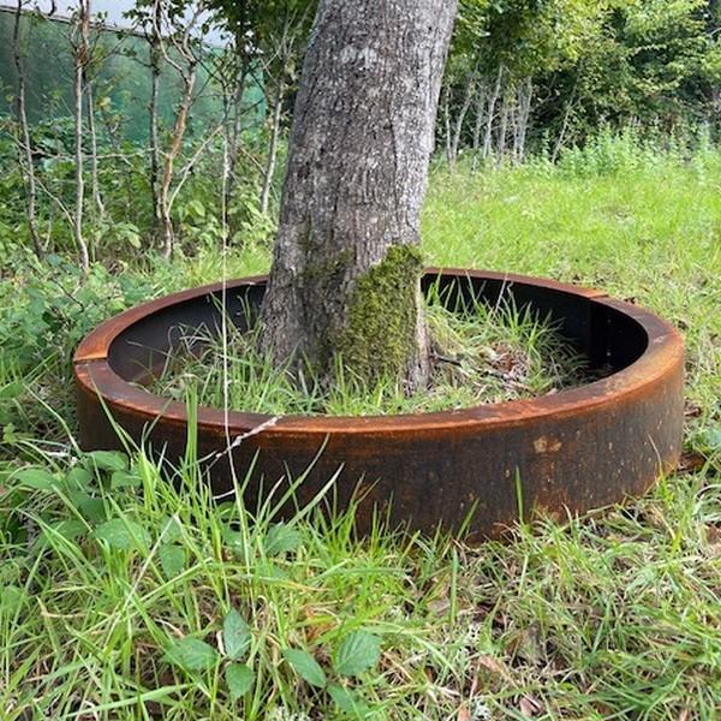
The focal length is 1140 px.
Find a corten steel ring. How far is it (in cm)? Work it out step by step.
Position in the image: (416, 447)
Endpoints: (79, 404), (680, 428)
Apparent span = sqrt((680 - 79)**2 + (428 - 404)**2) = 601 px
True span ~ 148.0 cm
Depth = focal length * true span / apparent span = 1140 * 148.0 / 601 = 280.7 cm
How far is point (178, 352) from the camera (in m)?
3.566
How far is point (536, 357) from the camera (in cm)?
366.1
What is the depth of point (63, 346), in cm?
371.2
